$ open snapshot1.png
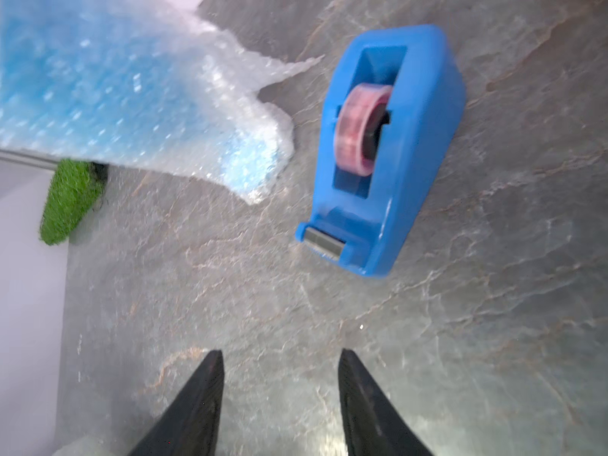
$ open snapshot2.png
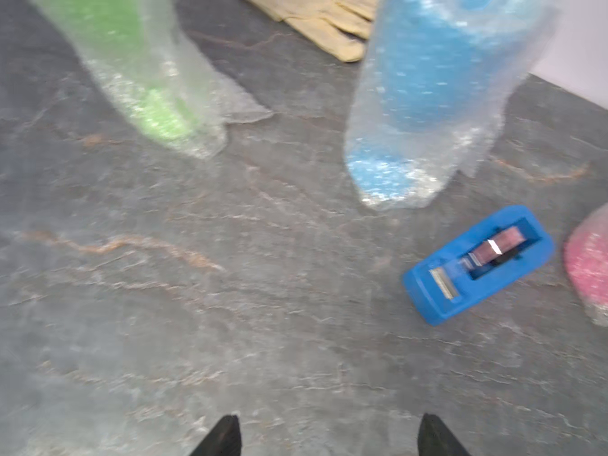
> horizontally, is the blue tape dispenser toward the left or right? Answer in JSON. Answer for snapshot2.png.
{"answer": "right"}
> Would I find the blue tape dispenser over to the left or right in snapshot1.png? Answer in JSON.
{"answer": "right"}
